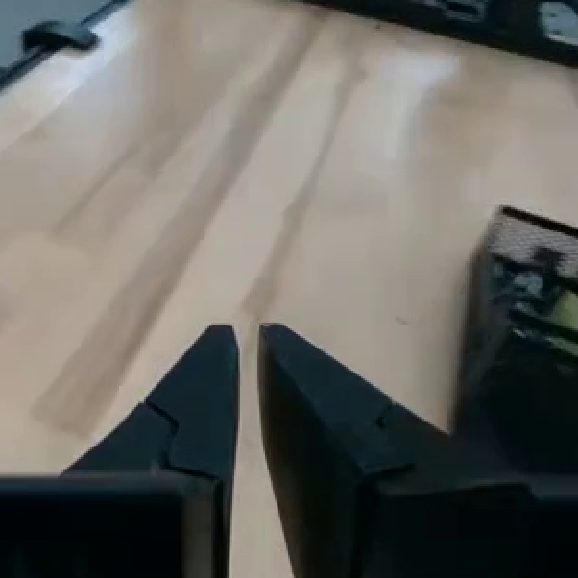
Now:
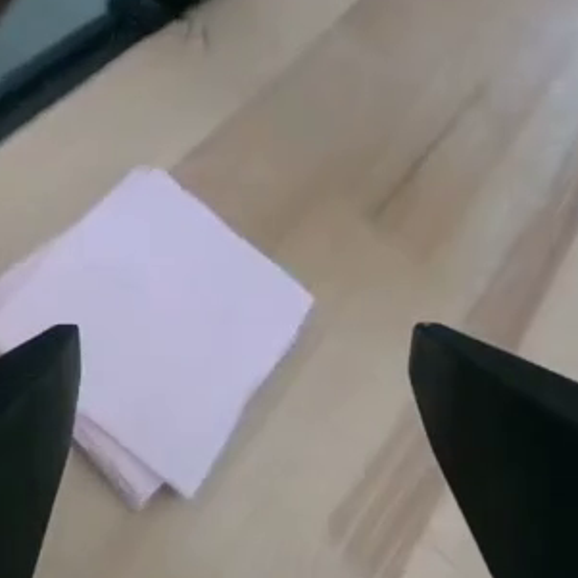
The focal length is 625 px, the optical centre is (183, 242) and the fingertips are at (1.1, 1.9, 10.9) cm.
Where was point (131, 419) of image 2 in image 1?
out of view
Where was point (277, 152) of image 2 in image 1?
out of view
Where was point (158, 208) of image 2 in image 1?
out of view
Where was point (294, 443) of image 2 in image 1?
[0, 369]
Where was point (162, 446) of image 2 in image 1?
out of view
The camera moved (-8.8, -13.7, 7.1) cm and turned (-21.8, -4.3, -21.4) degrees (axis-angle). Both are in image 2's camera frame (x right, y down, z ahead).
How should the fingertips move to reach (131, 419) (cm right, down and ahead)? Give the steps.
In image 1: out of view, so can't triangulate
Estimated depth: about 17.3 cm
Right of the camera = (x - centre x) * depth / focal length = (131 - 183) * 17.3 / 625 = -1.4 cm
Down from the camera = (y - centre y) * depth / focal length = (419 - 242) * 17.3 / 625 = 4.9 cm
From the fingertips = (right, down, depth) - fingertips = (-1.4, 4.9, 17.3) - (1.1, 1.9, 10.9) = (-2.5, 3.0, 6.4) cm
Would the fingertips close on that exact spot? no
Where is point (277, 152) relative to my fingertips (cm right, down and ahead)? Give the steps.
In image 1: out of view, so can't triangulate
Estimated depth: about 23.8 cm
Right of the camera = (x - centre x) * depth / focal length = (277 - 183) * 23.8 / 625 = 3.6 cm
Down from the camera = (y - centre y) * depth / focal length = (152 - 242) * 23.8 / 625 = -3.4 cm
From the fingertips = (right, down, depth) - fingertips = (3.6, -3.4, 23.8) - (1.1, 1.9, 10.9) = (2.5, -5.3, 12.9) cm
Would the fingertips close on that exact spot? no
